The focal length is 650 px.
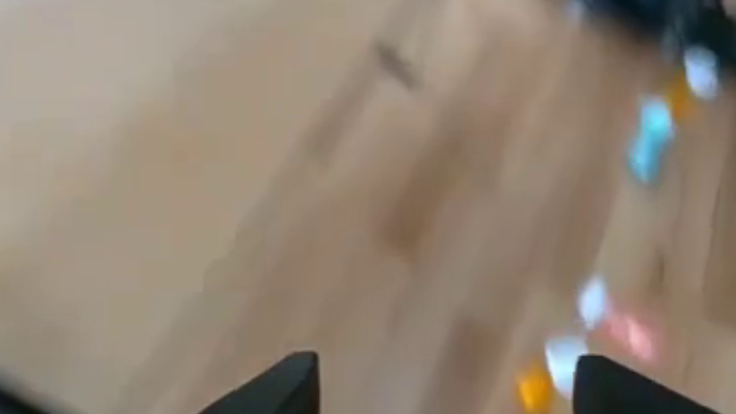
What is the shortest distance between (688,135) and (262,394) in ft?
2.02

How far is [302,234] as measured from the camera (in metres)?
0.47

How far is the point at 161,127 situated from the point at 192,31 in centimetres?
6.5

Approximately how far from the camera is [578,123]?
585 millimetres

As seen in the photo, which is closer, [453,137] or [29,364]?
[29,364]

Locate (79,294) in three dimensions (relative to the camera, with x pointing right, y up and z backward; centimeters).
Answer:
(-11.6, -3.6, -26.5)

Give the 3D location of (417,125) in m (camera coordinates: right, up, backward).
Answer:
(0.041, 0.066, -0.547)

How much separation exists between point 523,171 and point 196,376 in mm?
306

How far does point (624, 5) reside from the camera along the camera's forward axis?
66.6 cm

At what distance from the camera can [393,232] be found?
486 millimetres

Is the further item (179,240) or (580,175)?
(580,175)

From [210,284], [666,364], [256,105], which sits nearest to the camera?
[210,284]

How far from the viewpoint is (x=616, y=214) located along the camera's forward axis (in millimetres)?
537

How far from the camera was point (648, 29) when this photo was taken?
66.4 centimetres

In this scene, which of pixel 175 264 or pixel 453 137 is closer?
pixel 175 264

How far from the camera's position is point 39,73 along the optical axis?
0.32 metres

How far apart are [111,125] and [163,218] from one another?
55 millimetres

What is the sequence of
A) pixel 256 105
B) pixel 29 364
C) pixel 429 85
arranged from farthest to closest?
pixel 429 85 → pixel 256 105 → pixel 29 364

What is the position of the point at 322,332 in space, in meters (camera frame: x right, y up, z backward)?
(-0.030, -0.085, -0.433)

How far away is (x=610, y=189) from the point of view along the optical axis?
54.9 cm

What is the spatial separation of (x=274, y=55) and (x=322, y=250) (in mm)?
158

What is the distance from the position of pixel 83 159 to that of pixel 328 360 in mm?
202

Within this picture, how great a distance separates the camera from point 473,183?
525 millimetres
